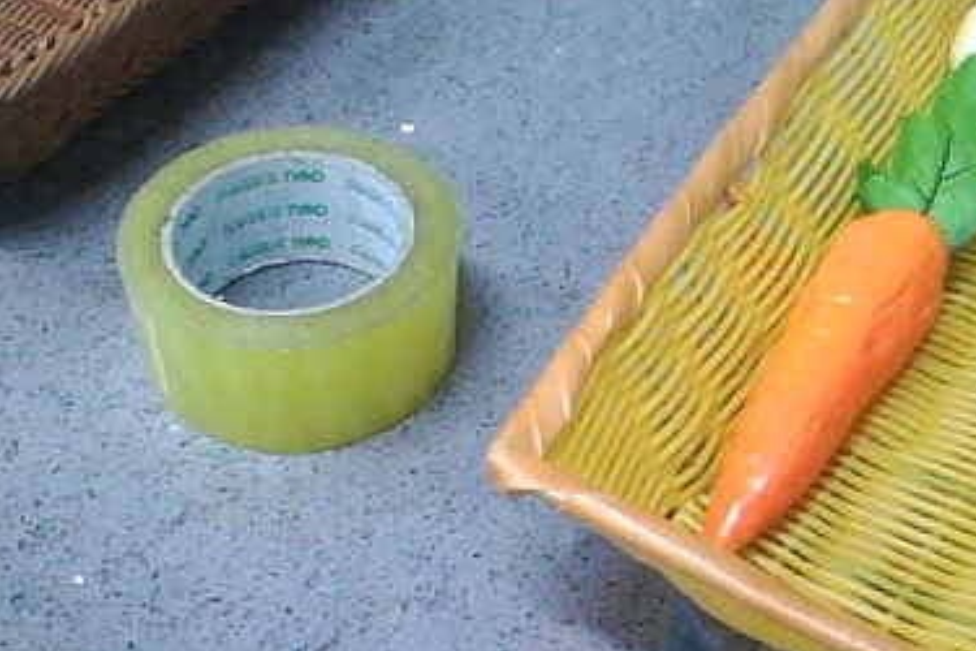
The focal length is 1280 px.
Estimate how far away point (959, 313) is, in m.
0.428
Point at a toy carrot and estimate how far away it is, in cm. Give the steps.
Location: (867, 308)
Endpoints: (810, 279), (922, 341)
Span in the image = sqrt((922 - 810)^2 + (341 - 279)^2) = 128 px
True span ≈ 3.8 cm
Distance from the camera = focal length * true span / span in the image = 1280 * 3.8 / 128 = 38.0 cm
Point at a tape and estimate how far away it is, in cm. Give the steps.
Location: (329, 373)
Endpoints: (126, 290), (456, 290)
Span in the image = 456 - 126 = 330 px
True span ≈ 10.3 cm
Distance from the camera = focal length * true span / span in the image = 1280 * 10.3 / 330 = 40.0 cm
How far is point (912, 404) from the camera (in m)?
0.402
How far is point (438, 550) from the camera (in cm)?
38.4
